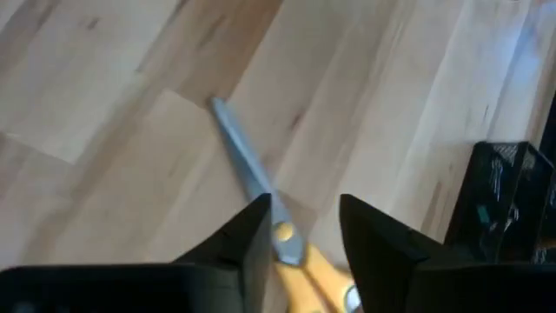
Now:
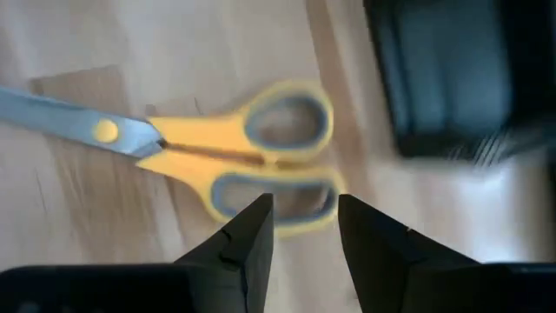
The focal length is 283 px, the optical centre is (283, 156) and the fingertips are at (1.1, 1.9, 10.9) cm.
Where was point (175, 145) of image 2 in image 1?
[308, 271]
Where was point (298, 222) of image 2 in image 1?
out of view
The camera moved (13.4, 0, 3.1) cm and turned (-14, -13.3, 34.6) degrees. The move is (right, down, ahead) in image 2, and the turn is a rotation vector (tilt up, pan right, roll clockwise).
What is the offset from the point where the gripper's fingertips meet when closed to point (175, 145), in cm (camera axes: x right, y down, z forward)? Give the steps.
Same point in image 1: (308, 271)
Lens distortion: small
With the camera's turn undone = (308, 271) rotated by (14, 13.3, -34.6) degrees = (413, 151)
Shift in x = 413 - 175 = 238 px
Pixels from centre = 413 - 283 = 130 px
Depth = (focal length · move right - pixels from centre · move ahead) / shift = (283 · 13.4 - 130 · 3.1) / 238 = (3792.2 - 403) / 238 = 3389.2 / 238 = 14.2 cm
Right of the camera = (x - centre x) · depth / focal length = (175 - 283) · 14.2 / 283 = -5.4 cm
Down from the camera = (y - centre y) · depth / focal length = (145 - 156) · 14.2 / 283 = -0.6 cm
From the fingertips = (right, down, depth) - fingertips = (-5.4, -0.6, 14.2) - (1.1, 1.9, 10.9) = (-6.5, -2.5, 3.3) cm
Between the fingers? no
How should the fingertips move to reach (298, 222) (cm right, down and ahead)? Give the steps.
Same point in image 1: out of view, so can't triangulate
Depth ≈ 15.2 cm
Right of the camera = (x - centre x) · depth / focal length = (298 - 283) · 15.2 / 283 = 0.8 cm
Down from the camera = (y - centre y) · depth / focal length = (222 - 156) · 15.2 / 283 = 3.5 cm
From the fingertips = (right, down, depth) - fingertips = (0.8, 3.5, 15.2) - (1.1, 1.9, 10.9) = (-0.3, 1.6, 4.3) cm
Between the fingers? no
